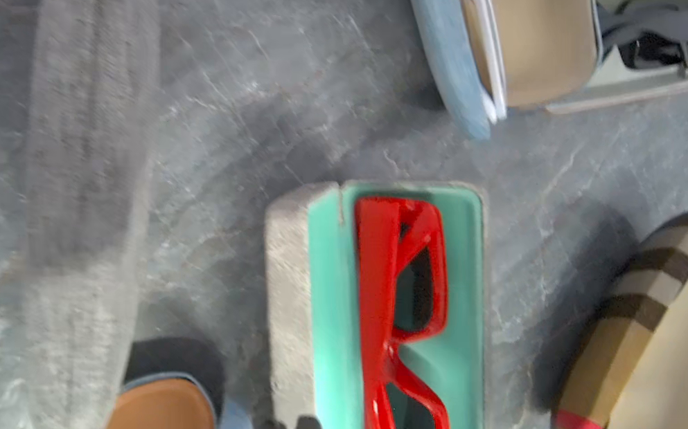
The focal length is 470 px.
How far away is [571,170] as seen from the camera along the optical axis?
317 mm

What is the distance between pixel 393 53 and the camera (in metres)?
0.241

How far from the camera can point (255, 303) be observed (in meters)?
0.220

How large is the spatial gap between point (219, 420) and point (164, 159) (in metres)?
0.117

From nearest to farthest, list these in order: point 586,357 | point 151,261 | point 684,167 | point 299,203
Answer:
point 299,203
point 151,261
point 586,357
point 684,167

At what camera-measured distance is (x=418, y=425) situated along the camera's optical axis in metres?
0.228

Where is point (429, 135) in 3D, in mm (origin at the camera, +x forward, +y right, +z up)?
(258, 43, 41)

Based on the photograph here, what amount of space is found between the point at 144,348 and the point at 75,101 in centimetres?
11.5

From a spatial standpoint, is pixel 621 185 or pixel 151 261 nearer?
pixel 151 261

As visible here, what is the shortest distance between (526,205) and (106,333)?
9.74 inches

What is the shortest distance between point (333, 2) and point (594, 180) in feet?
0.686

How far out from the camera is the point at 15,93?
0.159 metres

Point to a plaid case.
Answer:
(648,347)

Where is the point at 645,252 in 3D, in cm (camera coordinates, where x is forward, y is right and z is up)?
(31.9, 18.0, -2.0)

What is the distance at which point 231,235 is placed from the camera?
8.27 inches

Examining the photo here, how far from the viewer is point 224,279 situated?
211 millimetres

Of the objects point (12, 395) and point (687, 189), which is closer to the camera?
point (12, 395)

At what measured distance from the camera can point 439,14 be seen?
0.634ft
